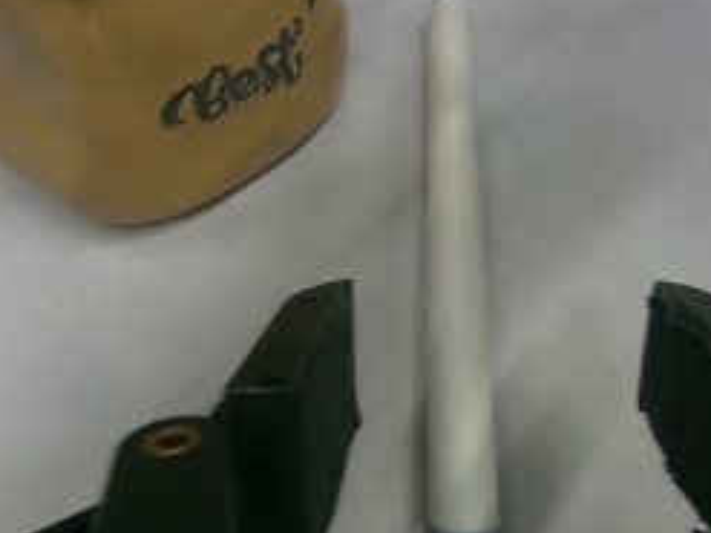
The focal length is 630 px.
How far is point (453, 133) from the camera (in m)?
0.15
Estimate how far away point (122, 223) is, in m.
0.13
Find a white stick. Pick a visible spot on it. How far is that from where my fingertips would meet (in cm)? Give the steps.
Where the fingertips would meet: at (499, 344), depth ≈ 11.2 cm
White stick: at (459, 272), depth ≈ 13.1 cm
Forward = object depth − fingertip depth = 13.1 − 11.2 = 1.9 cm
Right of the fingertips ≈ -0.7 cm
Down from the fingertips ≈ -1.4 cm
Distance = √(forward² + right² + down²) = √(1.9² + (-0.7)² + (-1.4)²) = 2.5 cm
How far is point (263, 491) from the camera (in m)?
0.07
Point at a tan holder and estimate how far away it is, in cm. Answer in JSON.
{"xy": [136, 79], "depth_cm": 10.7}
